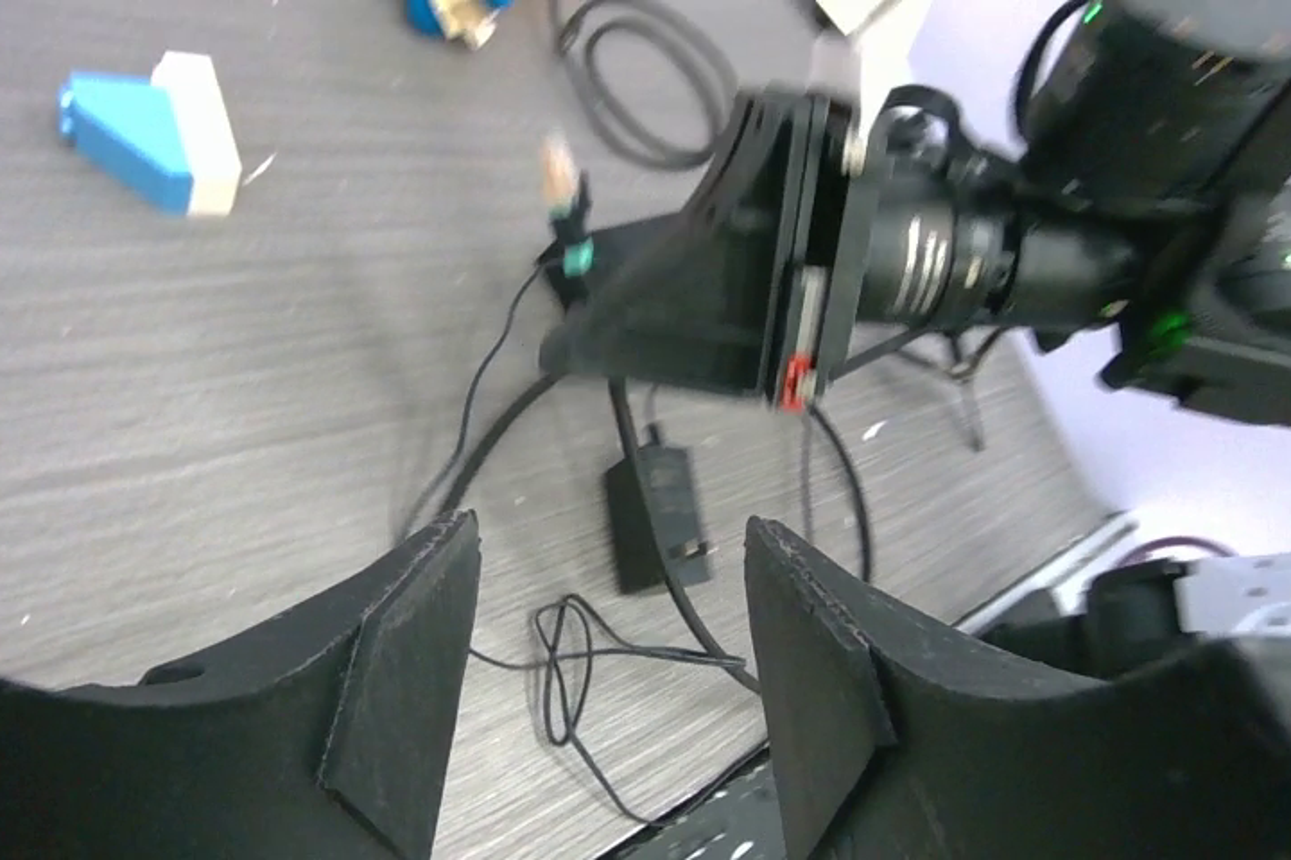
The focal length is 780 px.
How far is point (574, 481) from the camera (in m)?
0.427
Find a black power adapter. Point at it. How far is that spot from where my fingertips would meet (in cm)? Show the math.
Where the fingertips would meet: at (608, 528), depth ≈ 14.9 cm
Black power adapter: at (651, 482), depth ≈ 40.0 cm
Forward = object depth - fingertip depth = 40.0 - 14.9 = 25.1 cm
Right of the fingertips ≈ 1.8 cm
Down from the fingertips ≈ 0.7 cm
Distance = √(forward² + right² + down²) = √(25.1² + 1.8² + 0.7²) = 25.2 cm
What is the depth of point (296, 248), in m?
0.387
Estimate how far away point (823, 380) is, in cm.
26.1
